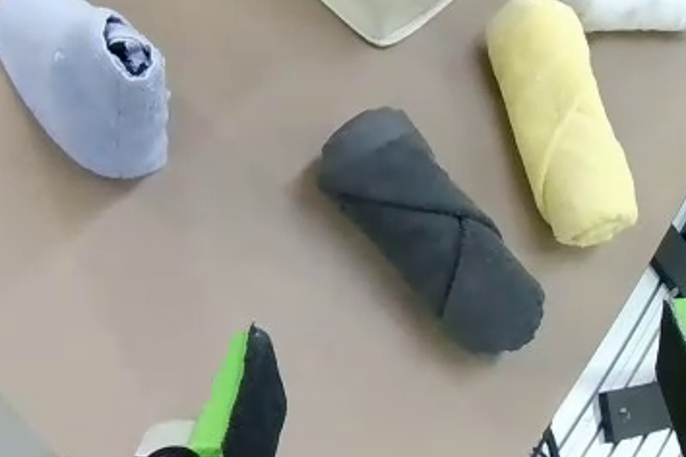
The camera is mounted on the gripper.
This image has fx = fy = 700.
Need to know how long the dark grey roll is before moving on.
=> 0.208 meters
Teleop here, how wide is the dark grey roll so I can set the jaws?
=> 0.074 meters
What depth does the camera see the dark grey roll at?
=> 0.493 meters
